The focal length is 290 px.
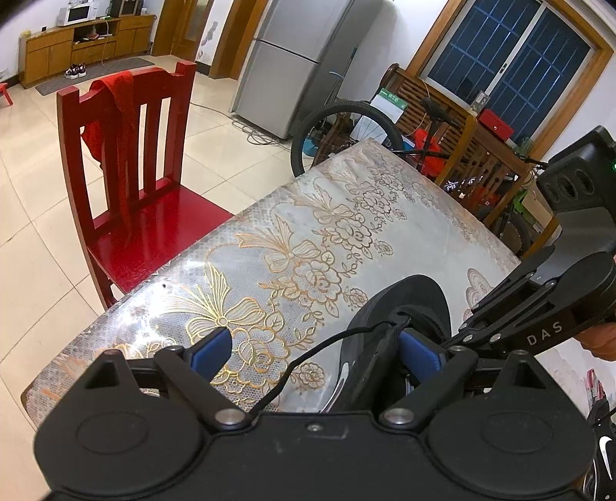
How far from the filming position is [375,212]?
0.456 meters

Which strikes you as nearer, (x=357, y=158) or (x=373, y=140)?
(x=357, y=158)

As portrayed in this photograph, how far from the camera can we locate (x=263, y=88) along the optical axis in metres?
1.772

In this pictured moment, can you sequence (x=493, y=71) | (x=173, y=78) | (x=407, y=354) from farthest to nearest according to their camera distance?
(x=493, y=71), (x=173, y=78), (x=407, y=354)

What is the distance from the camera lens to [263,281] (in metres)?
0.288

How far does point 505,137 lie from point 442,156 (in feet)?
2.784

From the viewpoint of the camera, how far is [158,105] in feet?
1.763

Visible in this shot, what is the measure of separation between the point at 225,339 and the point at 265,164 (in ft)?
5.843

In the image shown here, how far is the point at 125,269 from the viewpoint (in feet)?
1.867

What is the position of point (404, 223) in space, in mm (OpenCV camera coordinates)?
(152, -69, 474)

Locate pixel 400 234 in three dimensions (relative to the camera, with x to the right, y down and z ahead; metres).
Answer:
(0.137, -0.047, 0.447)

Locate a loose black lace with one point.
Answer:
(307, 354)

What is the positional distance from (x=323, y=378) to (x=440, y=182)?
108.9 centimetres

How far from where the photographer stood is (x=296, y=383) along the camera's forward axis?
234mm

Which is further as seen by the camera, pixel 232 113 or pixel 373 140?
pixel 232 113

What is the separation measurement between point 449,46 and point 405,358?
2.544 meters

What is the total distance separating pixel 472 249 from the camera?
1.743 feet

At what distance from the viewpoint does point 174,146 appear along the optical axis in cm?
68.9
